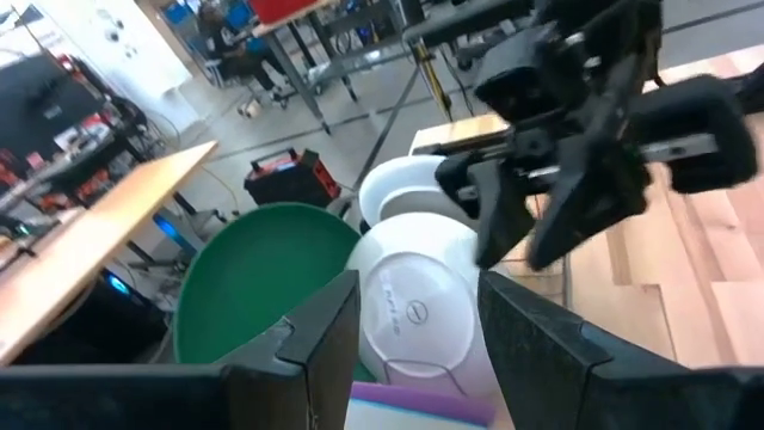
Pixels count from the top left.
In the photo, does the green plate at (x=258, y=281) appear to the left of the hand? Yes
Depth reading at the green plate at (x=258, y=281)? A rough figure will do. Its depth is about 43 centimeters.
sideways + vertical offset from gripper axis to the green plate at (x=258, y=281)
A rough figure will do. It's 15 centimeters to the left and 16 centimeters down in the gripper's frame.
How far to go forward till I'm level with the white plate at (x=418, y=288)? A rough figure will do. Still 25 centimeters.
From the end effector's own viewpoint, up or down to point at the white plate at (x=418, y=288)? The gripper should go down.
